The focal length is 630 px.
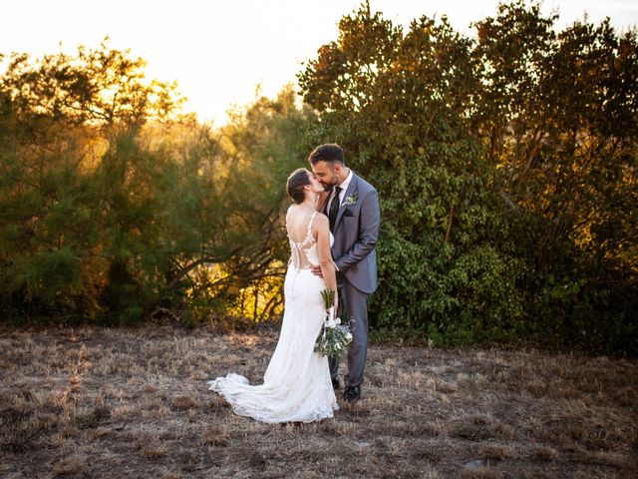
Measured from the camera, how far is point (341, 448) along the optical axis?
4.59 m

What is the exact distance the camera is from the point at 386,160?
9.25 metres

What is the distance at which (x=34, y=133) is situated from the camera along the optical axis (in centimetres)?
994

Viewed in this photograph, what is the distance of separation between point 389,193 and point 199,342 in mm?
3426

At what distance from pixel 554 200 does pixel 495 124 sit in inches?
55.2

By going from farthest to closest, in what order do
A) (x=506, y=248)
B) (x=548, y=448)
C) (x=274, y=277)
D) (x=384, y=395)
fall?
1. (x=274, y=277)
2. (x=506, y=248)
3. (x=384, y=395)
4. (x=548, y=448)

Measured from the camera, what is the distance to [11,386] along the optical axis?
19.8 feet

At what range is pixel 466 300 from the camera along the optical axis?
888 cm

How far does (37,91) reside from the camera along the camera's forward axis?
10703 millimetres

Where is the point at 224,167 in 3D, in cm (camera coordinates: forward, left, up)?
(970, 146, 112)

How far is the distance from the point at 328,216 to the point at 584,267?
14.5 ft

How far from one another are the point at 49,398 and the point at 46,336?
3185 mm

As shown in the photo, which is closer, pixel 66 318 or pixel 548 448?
pixel 548 448

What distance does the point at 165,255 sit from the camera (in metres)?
9.32

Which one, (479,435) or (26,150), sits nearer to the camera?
(479,435)

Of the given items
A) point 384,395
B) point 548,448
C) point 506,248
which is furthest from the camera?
point 506,248

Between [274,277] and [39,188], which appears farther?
[274,277]

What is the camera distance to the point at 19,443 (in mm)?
4574

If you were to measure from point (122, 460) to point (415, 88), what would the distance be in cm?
637

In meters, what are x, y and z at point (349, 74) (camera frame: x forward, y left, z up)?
(9.27, -0.45, 2.44)

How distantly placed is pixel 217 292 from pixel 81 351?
9.26ft

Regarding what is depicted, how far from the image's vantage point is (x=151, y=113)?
12133mm

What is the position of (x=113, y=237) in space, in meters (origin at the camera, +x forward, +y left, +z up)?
(8.92, 2.93, 0.04)
